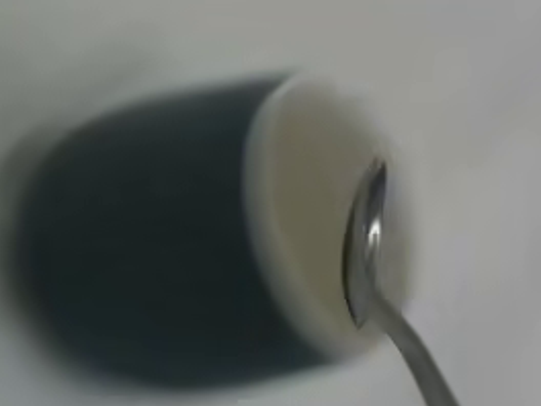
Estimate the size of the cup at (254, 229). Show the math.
Real size ~ 11.7 cm
Edges: (14, 271), (405, 204)
Size in pixels = sqrt((405 - 14)**2 + (271 - 204)**2) = 397 px
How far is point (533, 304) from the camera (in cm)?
63.6
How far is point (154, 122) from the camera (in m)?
0.349
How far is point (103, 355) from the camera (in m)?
0.356
